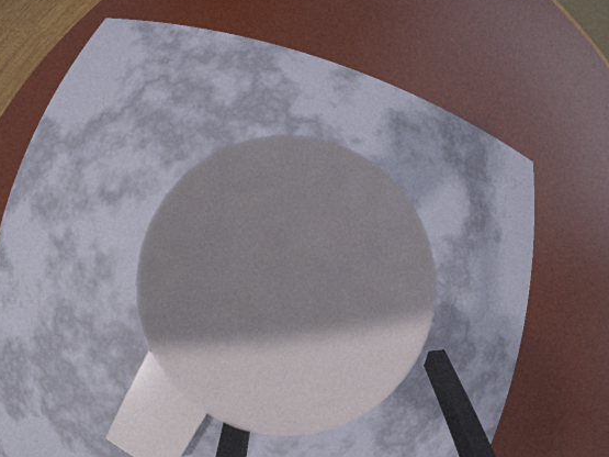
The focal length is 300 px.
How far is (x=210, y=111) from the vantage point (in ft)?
0.61

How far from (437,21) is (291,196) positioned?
1.143 feet

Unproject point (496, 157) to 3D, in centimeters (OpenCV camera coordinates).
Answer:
(17.6, -6.5, 23.1)

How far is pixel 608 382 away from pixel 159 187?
1.992 feet

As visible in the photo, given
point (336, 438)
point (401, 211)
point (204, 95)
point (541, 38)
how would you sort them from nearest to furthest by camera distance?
point (401, 211)
point (336, 438)
point (204, 95)
point (541, 38)

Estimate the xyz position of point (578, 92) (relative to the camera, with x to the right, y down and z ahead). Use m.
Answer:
(0.454, -0.227, 0.313)

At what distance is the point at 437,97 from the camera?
228 millimetres

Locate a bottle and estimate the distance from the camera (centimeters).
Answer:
(285, 285), 2.7 centimeters

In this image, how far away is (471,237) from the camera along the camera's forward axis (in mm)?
210

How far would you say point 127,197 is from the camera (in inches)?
6.58

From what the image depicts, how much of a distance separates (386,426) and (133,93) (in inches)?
11.72

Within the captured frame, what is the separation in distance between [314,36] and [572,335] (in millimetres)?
403

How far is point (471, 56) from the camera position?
0.25 metres

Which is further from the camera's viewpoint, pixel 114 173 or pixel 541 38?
pixel 541 38

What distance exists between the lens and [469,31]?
26.2cm

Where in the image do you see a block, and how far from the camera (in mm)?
[155,419], 128 mm

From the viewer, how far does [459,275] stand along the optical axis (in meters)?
0.20

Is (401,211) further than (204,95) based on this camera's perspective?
No

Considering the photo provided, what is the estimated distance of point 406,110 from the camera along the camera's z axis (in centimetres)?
21.7
